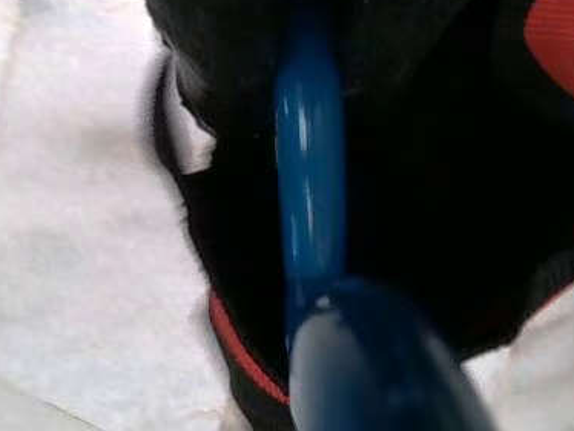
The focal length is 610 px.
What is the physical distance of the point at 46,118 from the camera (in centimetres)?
61.6

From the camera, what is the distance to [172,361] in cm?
70.5

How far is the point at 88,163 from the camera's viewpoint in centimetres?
63.2

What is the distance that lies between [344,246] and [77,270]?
63.6 centimetres

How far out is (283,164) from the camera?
0.249ft

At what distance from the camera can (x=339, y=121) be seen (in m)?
0.073

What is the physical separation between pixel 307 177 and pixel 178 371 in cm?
67.3

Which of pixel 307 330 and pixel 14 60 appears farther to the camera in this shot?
pixel 14 60

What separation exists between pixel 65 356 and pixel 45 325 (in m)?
0.043

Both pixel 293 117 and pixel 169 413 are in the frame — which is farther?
pixel 169 413

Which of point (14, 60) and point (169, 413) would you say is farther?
point (169, 413)

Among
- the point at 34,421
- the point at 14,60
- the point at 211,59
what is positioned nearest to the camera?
the point at 211,59

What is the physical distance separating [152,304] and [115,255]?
6.9 cm

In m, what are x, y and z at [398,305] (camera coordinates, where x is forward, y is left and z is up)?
(0.067, -0.012, -0.010)

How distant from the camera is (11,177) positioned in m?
0.634

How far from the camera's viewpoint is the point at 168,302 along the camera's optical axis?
68.3cm

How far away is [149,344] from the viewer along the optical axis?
27.43 inches

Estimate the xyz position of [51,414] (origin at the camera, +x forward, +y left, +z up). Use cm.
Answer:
(72.0, 27.4, -23.2)

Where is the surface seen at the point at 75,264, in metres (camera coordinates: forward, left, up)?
(0.665, 0.228, -0.052)

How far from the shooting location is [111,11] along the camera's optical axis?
0.587m

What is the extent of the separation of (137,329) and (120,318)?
22mm

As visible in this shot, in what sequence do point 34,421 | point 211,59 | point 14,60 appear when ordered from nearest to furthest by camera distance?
point 211,59, point 14,60, point 34,421
